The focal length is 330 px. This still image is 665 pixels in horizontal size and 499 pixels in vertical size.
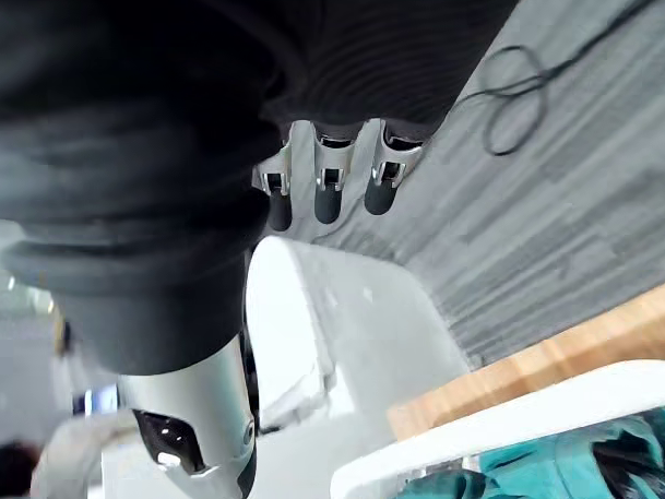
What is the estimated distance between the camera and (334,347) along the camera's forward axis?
2.137 feet

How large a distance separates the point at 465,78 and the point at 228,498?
13.2 centimetres

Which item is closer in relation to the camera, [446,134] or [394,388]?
[394,388]

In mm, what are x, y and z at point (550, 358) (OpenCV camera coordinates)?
(184, 93, 286)

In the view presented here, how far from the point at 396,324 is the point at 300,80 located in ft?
2.471

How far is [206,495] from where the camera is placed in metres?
0.088

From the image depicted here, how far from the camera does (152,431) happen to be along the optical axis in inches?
2.72

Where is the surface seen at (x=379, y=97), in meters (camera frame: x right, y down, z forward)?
(0.010, -0.034, 0.076)

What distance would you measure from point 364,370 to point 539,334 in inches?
16.60

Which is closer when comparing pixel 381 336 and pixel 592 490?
pixel 592 490

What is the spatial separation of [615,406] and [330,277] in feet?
2.075

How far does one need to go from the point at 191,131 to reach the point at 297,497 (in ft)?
1.816

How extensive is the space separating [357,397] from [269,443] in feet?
0.594

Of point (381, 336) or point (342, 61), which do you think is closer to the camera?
point (342, 61)

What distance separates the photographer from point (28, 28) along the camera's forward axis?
0.032 m

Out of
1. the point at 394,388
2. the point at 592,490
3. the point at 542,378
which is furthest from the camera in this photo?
the point at 394,388

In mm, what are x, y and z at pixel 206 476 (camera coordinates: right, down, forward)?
(-33, 60, 83)

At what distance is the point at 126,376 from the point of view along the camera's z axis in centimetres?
6.0

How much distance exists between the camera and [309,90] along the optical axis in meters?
0.066

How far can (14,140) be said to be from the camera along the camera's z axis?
3.7 cm

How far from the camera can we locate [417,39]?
6.6 centimetres

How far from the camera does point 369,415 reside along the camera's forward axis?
586 mm

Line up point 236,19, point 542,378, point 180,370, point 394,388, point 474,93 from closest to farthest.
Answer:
point 236,19, point 180,370, point 542,378, point 394,388, point 474,93
